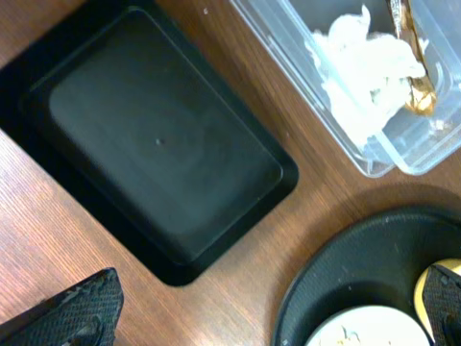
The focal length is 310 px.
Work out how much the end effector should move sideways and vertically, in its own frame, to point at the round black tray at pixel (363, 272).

right by 4.4 inches and down by 8.5 inches

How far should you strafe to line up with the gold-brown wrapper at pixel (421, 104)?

right by 6.8 inches

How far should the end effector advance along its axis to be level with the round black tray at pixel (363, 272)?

approximately 9.2 inches

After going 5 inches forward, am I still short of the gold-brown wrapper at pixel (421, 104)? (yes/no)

yes

